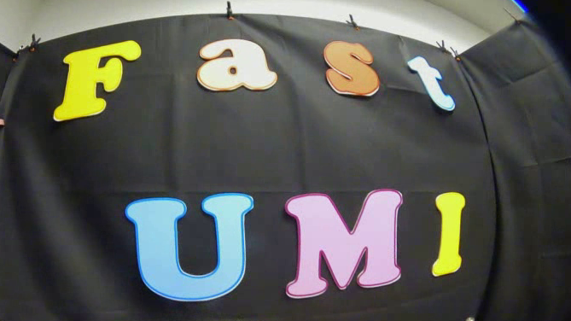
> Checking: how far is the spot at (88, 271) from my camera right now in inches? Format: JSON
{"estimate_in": 20.1}
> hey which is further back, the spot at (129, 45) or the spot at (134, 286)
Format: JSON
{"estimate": "spot at (129, 45)"}
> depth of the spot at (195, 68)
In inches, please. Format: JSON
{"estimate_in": 30.6}
